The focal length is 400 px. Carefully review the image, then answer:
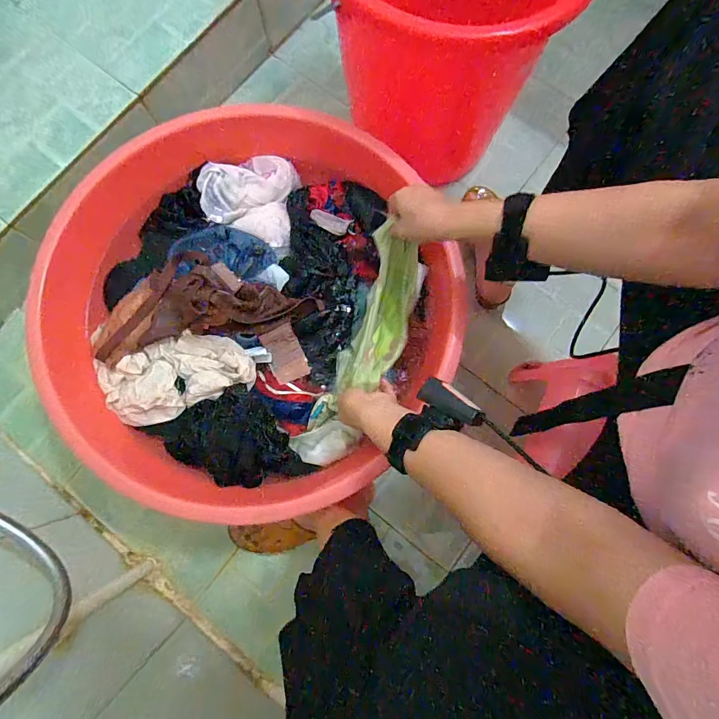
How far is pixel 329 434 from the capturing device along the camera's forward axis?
0.562 m

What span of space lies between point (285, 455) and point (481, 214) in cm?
40.1

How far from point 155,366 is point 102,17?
617mm

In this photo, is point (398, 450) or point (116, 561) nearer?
point (398, 450)

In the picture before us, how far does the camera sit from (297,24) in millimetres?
810

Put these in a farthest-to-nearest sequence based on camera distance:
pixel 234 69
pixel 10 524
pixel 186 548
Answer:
pixel 234 69 > pixel 186 548 > pixel 10 524

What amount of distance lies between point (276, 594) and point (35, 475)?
44.3 cm

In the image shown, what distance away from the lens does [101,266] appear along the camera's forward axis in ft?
2.016

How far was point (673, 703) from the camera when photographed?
0.197 metres

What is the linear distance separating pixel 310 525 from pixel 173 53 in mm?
813

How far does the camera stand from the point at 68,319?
0.587 metres

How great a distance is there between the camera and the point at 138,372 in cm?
57.8

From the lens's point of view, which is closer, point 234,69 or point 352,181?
point 352,181

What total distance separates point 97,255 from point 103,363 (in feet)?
0.561

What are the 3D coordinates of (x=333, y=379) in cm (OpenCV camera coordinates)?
(-3.8, 3.0, 58.6)

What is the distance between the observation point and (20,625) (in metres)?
0.433

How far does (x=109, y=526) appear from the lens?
653 millimetres

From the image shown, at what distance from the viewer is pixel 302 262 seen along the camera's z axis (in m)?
0.601

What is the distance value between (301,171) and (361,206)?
125 millimetres

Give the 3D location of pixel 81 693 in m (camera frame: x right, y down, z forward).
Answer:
(-0.308, 0.370, 0.439)

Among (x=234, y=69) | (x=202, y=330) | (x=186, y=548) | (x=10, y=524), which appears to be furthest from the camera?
(x=234, y=69)

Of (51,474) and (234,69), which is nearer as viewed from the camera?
(51,474)

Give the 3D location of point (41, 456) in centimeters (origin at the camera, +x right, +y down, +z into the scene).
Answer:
(-54.0, 16.4, 67.3)
